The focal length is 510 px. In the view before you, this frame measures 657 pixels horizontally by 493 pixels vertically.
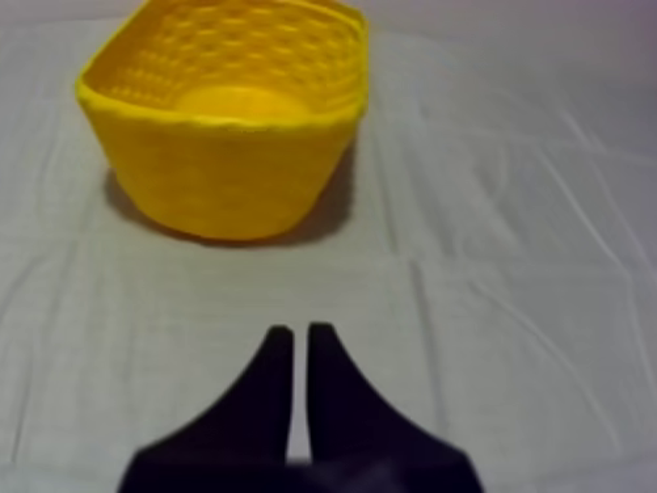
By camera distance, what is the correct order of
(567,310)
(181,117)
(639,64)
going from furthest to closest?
(639,64) > (567,310) > (181,117)

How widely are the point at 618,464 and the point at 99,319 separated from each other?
1.100 feet

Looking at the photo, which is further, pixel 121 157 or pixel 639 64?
pixel 639 64

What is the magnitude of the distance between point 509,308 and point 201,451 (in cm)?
30.0

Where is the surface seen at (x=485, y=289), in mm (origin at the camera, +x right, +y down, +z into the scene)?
(109, 30, 343)

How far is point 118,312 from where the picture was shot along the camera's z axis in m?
0.291

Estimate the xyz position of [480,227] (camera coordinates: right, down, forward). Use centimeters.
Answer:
(11.8, -1.5, 38.3)

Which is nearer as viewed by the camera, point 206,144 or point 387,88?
point 206,144

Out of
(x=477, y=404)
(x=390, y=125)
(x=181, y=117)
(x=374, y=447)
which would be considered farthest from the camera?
(x=390, y=125)

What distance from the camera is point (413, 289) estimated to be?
334 millimetres

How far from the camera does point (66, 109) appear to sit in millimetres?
421

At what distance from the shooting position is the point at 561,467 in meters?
0.258

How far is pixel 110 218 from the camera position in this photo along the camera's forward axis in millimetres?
340

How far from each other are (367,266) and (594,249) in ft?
0.665

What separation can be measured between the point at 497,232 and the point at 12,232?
36.7 centimetres

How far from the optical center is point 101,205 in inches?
13.71

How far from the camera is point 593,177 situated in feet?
1.498

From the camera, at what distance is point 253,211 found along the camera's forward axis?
1.030 ft

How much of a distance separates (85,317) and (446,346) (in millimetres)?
224

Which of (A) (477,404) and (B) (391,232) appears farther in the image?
(B) (391,232)

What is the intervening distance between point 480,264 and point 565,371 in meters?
0.100

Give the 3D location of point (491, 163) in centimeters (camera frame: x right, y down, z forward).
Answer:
(14.8, -7.6, 44.3)

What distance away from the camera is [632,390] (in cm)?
29.9
